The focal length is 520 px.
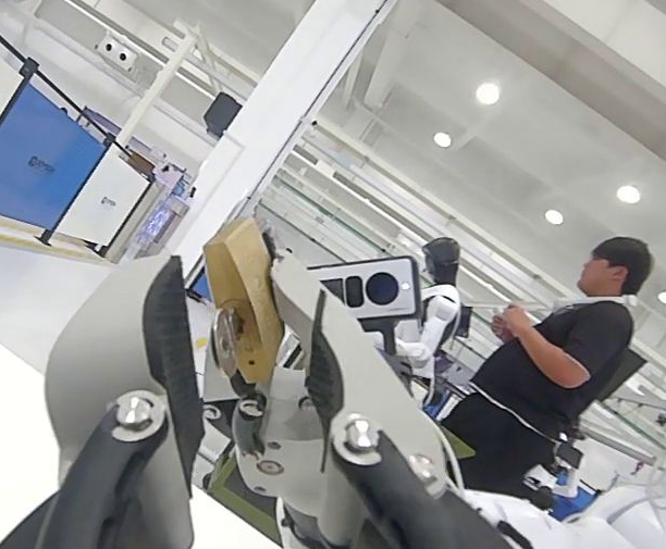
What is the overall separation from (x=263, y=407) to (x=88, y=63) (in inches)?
302.15

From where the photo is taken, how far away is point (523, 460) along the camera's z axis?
1.73 meters

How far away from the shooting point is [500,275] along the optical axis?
688.2 cm

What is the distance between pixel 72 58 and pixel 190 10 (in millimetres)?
1684

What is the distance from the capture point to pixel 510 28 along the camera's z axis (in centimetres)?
582.2

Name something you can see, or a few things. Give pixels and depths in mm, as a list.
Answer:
- brass padlock [245, 281]: 148 mm

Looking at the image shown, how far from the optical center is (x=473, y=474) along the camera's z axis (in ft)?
5.88

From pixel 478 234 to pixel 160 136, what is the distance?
429.9 cm

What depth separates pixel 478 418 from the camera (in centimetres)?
180.9

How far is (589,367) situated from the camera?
1.68m

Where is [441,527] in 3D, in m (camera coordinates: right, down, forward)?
(0.017, 0.041, 0.083)

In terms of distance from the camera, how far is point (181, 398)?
11.4cm

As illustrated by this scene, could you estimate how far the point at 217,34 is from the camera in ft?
23.06

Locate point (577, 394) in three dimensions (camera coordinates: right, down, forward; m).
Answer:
(0.778, 0.383, 1.711)

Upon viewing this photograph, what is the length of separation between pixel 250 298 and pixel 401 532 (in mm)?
84
